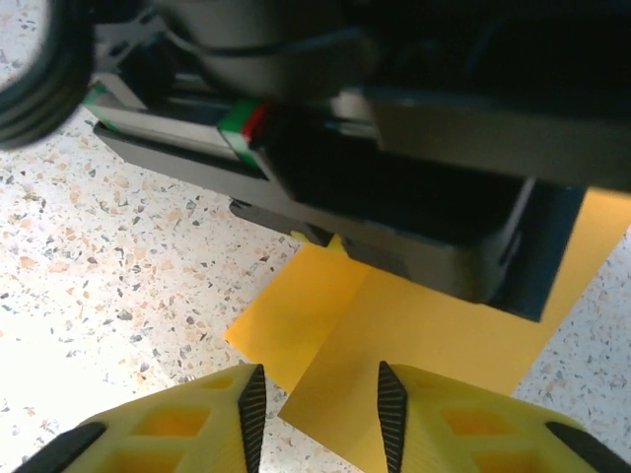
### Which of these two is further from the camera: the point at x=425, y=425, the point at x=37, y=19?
the point at x=37, y=19

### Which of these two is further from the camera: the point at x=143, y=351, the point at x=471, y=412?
the point at x=143, y=351

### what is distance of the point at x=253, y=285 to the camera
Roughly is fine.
134 millimetres

